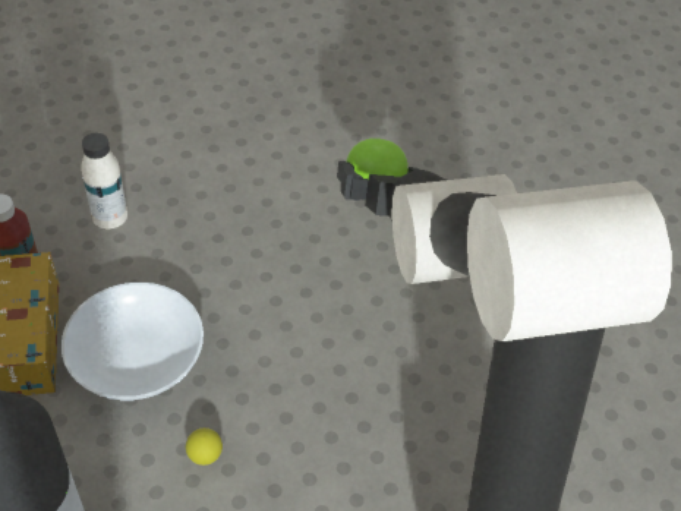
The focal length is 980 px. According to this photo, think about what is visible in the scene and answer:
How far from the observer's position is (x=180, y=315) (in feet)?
3.655

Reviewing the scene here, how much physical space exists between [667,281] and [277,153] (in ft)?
2.633

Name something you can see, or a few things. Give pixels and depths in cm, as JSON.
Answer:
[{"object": "bowl", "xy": [132, 340], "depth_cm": 110.8}, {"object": "bottle", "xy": [103, 182], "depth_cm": 114.8}]

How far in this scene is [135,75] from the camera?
1.390 m

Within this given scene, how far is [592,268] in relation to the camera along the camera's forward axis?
55.9cm

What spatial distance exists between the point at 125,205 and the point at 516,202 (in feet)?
2.407

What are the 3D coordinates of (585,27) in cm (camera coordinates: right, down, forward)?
(38.0, -35.5, 151.3)

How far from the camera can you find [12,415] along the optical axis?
0.740m

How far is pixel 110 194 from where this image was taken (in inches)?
45.94

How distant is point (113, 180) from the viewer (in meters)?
1.156

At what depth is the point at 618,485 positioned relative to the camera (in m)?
1.030

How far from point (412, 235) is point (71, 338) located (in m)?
0.445

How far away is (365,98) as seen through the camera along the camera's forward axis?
1384 millimetres

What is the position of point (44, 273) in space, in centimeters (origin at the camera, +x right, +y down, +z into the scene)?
(-32.7, 1.9, 108.9)
